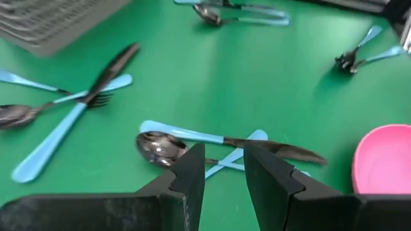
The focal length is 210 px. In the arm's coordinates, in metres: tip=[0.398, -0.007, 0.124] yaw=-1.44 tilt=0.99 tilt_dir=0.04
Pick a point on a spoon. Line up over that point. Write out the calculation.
Spoon: pixel (160, 146)
Spot straight below the gripper: (201, 208)
Offset right in the picture ≈ -0.046 m
Offset up in the picture ≈ 0.055 m
Picture right, in the arm's axes = (cos(yaw), sin(yaw)) = (cos(-1.44), sin(-1.44)) = (0.130, -0.991)
Picture up, in the arm's axes = (-sin(yaw), cos(yaw)) = (0.991, 0.130)
Move = offset right * picture right + offset up * picture up = -0.046 * (0.130, -0.991) + 0.055 * (0.991, 0.130) = (0.049, 0.053) m
Goal = tip + move = (0.398, -0.007) + (0.049, 0.053) = (0.447, 0.046) m
Distance to move = sqrt(0.049^2 + 0.053^2) = 0.072 m
Lined up before the move (within 0.02 m)? 0.072 >= 0.02, so no
